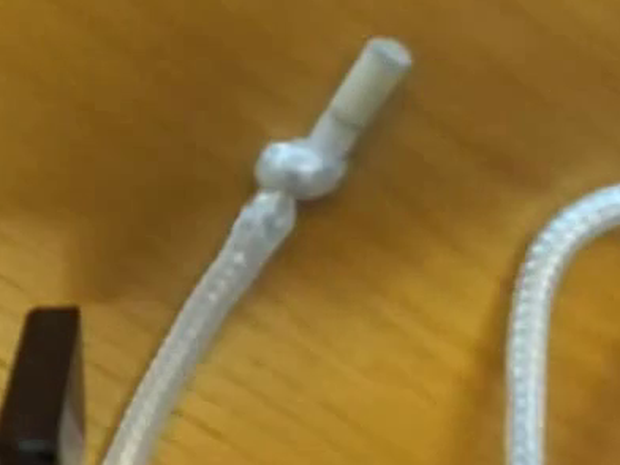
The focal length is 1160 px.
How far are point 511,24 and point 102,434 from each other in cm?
9.0

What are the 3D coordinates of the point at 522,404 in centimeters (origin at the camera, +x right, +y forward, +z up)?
(3.4, 19.0, -2.8)

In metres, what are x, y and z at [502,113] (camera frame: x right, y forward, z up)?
(0.029, 0.179, 0.018)

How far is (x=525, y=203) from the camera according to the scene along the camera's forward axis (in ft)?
0.603

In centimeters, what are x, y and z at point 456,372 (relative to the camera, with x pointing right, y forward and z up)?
(2.3, 19.0, -2.3)

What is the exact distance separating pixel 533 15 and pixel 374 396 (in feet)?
0.211

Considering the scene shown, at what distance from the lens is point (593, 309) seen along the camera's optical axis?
190 millimetres

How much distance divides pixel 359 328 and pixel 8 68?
6.8 cm

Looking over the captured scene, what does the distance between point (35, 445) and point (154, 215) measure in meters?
0.061

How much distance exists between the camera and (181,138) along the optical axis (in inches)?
6.83

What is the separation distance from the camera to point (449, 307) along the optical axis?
18.7 cm

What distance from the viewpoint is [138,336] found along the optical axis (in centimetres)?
18.1

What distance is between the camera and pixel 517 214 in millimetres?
184

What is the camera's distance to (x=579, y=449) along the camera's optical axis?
19.7 centimetres

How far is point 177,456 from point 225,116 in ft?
0.185

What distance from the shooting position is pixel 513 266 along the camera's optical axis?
186 mm

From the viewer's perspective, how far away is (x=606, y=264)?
0.189m

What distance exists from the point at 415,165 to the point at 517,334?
32 millimetres
